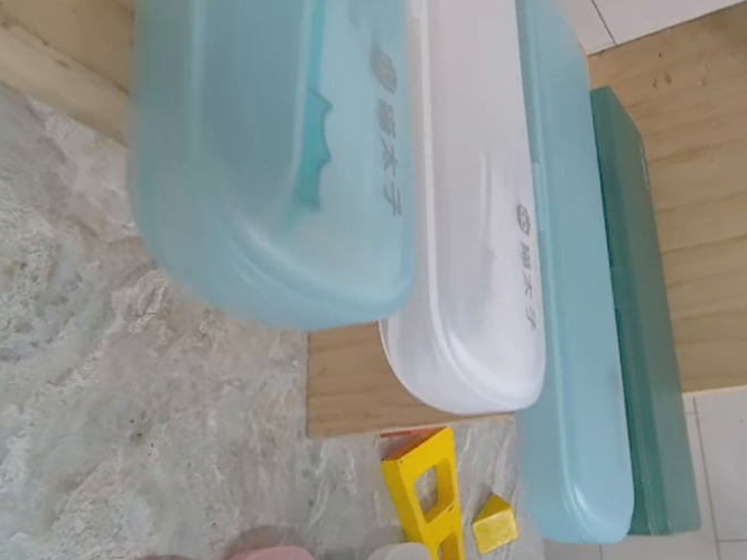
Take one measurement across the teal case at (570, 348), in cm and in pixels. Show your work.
True size: about 20.7 cm
Endpoints: (556, 8), (579, 543)
Size in the image = sqrt((579 - 556)^2 + (543 - 8)^2) = 535 px
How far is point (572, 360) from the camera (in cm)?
26.2
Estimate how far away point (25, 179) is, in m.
0.34
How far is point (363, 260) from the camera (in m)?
0.15
